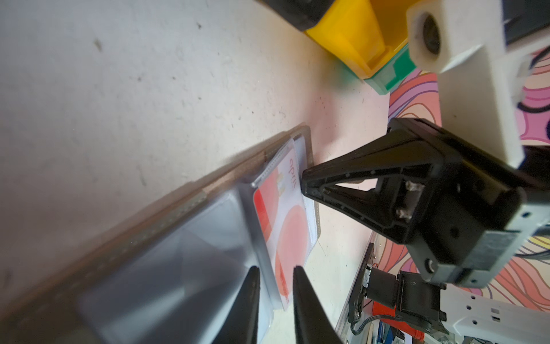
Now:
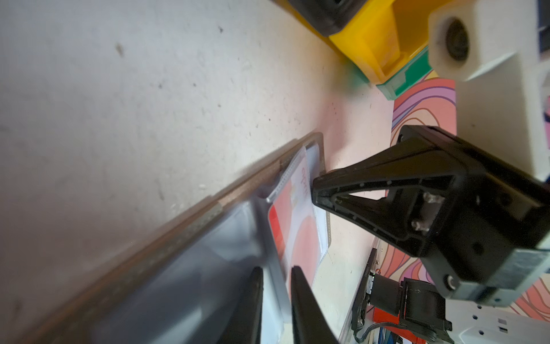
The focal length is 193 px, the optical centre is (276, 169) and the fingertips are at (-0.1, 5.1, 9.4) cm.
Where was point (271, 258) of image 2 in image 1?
[258, 243]
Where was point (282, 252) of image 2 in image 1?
[268, 237]
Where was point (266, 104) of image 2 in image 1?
[248, 98]
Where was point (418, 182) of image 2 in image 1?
[399, 171]
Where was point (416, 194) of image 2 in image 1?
[399, 183]
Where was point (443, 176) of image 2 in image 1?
[422, 165]
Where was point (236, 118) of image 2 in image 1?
[217, 110]
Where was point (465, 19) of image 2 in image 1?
[435, 15]
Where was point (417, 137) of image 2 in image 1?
[402, 129]
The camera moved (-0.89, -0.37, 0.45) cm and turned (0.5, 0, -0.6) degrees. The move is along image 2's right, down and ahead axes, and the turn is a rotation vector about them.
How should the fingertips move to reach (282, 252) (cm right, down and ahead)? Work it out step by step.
Match in image 1: (268, 237)
Lens distortion: small
With the camera's turn undone = (268, 237) rotated by (-0.5, 0, 0.6) degrees = (267, 239)
Shift in x = 267 - 282 = -15 px
Pixels from centre = 267 - 276 = -9 px
Depth = (focal length * move right - pixels from centre * move ahead) / shift = (193 * (-0.89) - (-9) * 0.45) / (-15) = (-171.77 - (-4.05)) / (-15) = -167.72 / (-15) = 11.2 cm
Right of the camera: about 0.4 cm
Down from the camera: about 4.6 cm
From the fingertips = (right, down, depth) - fingertips = (0.4, 4.6, 11.2) - (-0.1, 5.1, 9.4) = (0.5, -0.5, 1.8) cm
Between the fingers? no
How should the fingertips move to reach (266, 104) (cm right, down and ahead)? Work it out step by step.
Match in image 1: (248, 98)
Lens distortion: small
With the camera's turn undone = (248, 98) rotated by (-0.5, 0, 0.6) degrees = (249, 100)
Shift in x = 249 - 266 = -17 px
Pixels from centre = 249 - 276 = -27 px
Depth = (focal length * move right - pixels from centre * move ahead) / shift = (193 * (-0.89) - (-27) * 0.45) / (-17) = (-171.77 - (-12.15)) / (-17) = -159.62 / (-17) = 9.4 cm
Right of the camera: about -0.5 cm
Down from the camera: about -2.9 cm
From the fingertips = (right, down, depth) - fingertips = (-0.5, -2.9, 9.4) - (-0.1, 5.1, 9.4) = (-0.4, -8.0, 0.0) cm
Between the fingers? no
